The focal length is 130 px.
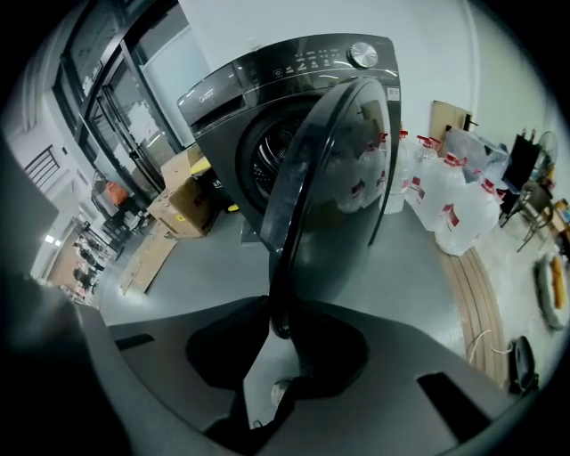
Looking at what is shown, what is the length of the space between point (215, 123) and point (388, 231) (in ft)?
3.096

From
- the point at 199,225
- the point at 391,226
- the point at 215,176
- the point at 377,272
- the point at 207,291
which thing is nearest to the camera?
the point at 377,272

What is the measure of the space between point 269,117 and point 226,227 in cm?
102.0

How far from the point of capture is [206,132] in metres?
0.304

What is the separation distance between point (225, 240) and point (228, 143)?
843 mm

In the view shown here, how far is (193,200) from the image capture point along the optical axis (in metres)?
1.039

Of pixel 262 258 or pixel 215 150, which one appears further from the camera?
pixel 262 258

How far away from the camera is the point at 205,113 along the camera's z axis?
0.264m

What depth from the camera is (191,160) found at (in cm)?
100.3

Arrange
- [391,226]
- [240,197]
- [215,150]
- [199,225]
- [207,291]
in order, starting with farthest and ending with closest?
[199,225] → [207,291] → [391,226] → [240,197] → [215,150]

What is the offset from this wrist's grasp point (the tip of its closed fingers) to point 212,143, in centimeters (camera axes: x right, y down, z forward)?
(-19.9, -30.8, 22.5)

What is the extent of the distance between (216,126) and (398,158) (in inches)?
31.55

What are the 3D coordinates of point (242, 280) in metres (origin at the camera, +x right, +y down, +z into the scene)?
(-0.240, 0.309, 0.772)

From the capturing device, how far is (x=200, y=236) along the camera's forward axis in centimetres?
115.3

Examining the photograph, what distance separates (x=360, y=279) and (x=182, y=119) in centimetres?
217.3

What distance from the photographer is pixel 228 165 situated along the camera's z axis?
0.384 metres

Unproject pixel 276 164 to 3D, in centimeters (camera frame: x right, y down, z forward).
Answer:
(-1.9, -22.3, 43.0)

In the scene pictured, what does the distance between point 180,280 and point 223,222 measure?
635mm

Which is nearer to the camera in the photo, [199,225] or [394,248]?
[394,248]

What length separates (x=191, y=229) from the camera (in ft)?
3.534

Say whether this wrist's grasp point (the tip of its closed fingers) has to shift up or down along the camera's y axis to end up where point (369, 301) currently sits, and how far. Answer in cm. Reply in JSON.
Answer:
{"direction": "down", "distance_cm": 27.5}

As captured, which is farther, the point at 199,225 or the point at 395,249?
the point at 199,225

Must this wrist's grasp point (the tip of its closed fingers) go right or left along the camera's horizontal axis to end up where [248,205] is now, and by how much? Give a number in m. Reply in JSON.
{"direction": "left", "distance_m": 0.128}

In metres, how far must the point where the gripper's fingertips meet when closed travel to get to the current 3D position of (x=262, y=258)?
0.752

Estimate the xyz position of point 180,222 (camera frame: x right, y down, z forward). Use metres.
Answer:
(-0.889, -0.069, 1.011)

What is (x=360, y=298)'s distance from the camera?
532 mm

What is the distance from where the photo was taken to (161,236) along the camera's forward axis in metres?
1.473
